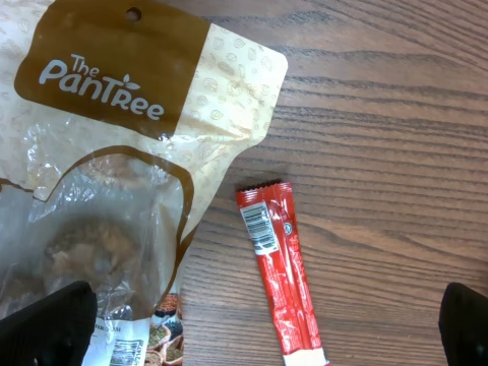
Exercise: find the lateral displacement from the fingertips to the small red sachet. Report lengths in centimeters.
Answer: Right: 0.2 cm
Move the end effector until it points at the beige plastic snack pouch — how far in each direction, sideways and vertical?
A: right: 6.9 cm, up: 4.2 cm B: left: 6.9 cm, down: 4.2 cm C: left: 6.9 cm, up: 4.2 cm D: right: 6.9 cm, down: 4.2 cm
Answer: C
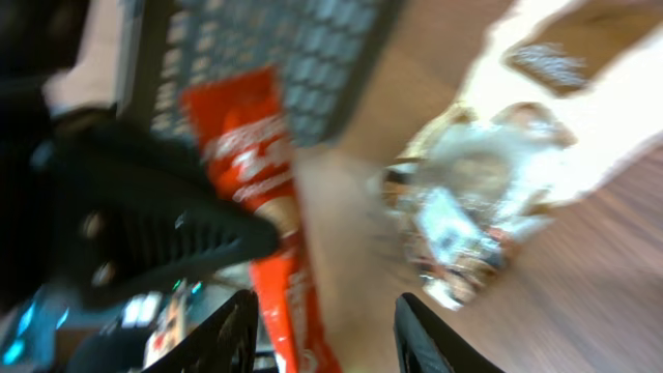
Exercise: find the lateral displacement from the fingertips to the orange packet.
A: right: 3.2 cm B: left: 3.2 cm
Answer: B
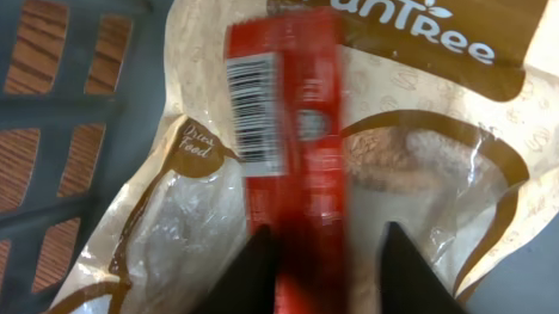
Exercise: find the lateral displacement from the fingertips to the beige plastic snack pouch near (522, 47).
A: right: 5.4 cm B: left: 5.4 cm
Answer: A
